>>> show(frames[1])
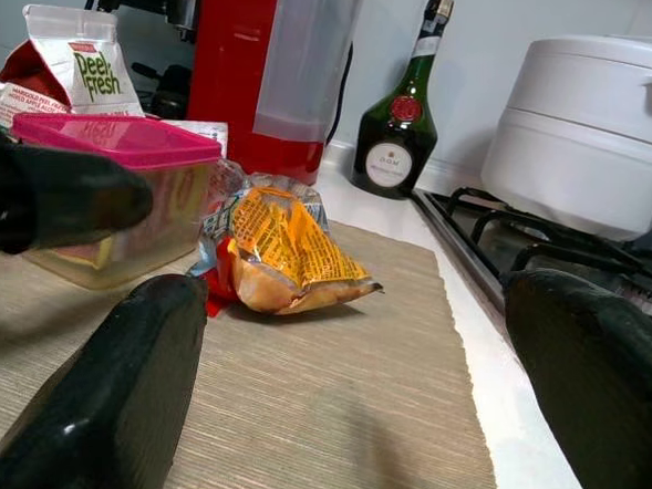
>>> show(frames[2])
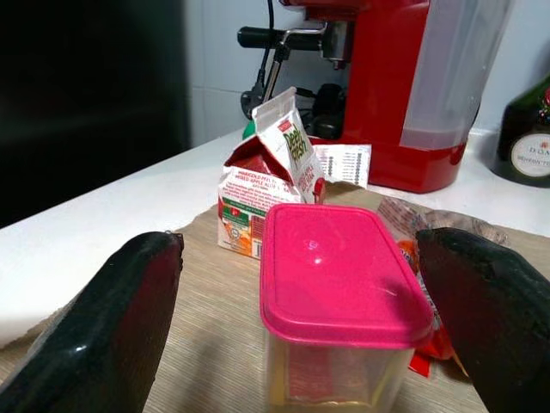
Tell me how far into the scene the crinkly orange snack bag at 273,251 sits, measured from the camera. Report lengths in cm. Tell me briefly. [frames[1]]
Estimated at 20.3 centimeters.
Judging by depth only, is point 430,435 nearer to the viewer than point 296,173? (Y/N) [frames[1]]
Y
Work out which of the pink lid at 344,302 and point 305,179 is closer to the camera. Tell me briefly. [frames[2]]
The pink lid at 344,302 sits closer.
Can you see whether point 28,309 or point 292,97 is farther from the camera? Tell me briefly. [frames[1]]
Looks like point 292,97.
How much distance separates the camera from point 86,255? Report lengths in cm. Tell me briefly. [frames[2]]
I'd say 25.2 centimeters.
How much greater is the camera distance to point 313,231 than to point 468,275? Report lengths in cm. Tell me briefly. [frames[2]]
It's 9.4 centimeters deeper.
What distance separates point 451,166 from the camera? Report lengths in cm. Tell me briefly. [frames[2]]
Its depth is about 40.1 centimeters.
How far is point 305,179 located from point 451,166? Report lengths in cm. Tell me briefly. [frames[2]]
I'd say 24.2 centimeters.
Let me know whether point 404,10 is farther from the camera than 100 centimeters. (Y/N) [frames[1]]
N
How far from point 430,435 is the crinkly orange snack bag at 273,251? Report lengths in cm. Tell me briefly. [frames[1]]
I get 9.9 centimeters.
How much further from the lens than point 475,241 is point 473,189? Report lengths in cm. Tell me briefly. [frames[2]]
Point 473,189 is farther by 33.8 centimeters.
